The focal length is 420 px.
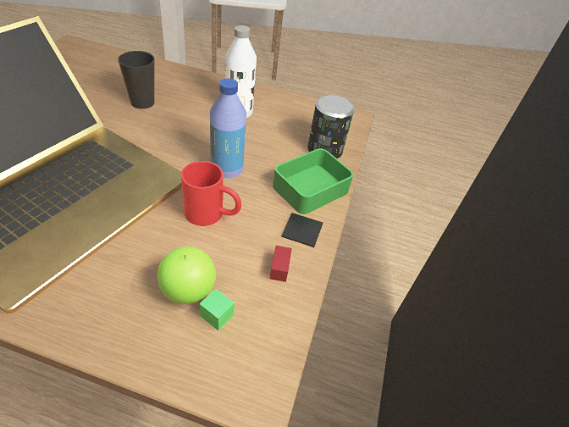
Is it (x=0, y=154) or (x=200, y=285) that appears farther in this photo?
(x=0, y=154)

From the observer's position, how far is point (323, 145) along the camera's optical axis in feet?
2.71

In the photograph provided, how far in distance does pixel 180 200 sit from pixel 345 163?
0.34 meters

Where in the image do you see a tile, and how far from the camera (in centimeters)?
(302, 230), 71.1 centimeters

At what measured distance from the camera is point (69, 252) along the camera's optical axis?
61.5 centimetres

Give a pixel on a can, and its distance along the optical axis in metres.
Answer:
(330,124), 0.790 metres

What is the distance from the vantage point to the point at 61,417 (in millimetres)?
1198

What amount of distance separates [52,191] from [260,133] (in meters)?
0.41

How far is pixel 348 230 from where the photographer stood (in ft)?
6.06

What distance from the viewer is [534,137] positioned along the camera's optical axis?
77.4cm

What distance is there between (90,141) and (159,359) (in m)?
0.47

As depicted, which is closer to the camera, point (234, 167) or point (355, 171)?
point (234, 167)

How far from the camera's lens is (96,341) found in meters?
0.54

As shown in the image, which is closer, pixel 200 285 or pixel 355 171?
pixel 200 285

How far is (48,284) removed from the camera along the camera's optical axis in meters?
0.58

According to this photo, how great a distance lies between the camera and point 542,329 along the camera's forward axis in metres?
0.56

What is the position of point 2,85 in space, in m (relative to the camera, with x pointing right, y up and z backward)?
(-0.481, 0.217, -0.700)

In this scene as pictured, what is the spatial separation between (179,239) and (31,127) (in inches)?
13.72

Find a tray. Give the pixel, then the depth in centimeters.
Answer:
(312, 180), 80.4 centimeters

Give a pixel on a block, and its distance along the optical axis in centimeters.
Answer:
(217, 309), 55.6 centimeters

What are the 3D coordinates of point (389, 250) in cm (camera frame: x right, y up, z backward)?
(44.4, -15.6, -179.3)
